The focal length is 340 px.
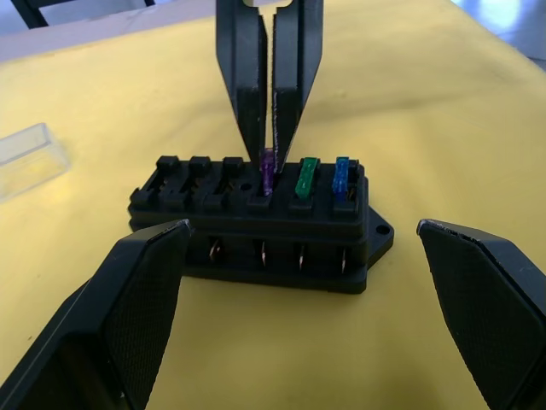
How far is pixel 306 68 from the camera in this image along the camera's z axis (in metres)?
0.115

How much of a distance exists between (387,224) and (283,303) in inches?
2.03

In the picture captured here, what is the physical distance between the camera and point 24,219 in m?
0.185

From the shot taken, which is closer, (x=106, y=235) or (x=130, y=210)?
(x=130, y=210)

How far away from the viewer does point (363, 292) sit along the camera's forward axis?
124 mm

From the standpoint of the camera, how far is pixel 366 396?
9.4 cm

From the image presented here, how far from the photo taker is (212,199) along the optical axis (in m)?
0.124

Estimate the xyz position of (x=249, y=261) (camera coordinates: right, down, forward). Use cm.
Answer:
(-0.9, 2.2, 13.1)

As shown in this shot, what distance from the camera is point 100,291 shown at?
0.062 metres

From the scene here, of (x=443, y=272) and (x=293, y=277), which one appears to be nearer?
(x=443, y=272)

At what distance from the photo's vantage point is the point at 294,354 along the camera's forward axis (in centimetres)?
11.1

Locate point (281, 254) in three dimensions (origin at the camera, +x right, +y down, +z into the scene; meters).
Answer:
(0.004, 0.019, 0.126)

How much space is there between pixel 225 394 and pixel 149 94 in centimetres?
23.4

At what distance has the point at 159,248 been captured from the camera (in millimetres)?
78

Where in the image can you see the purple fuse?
(267,172)

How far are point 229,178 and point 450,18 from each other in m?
0.263

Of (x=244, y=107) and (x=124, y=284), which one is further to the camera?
(x=244, y=107)

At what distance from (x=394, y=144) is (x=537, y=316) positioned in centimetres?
12.8
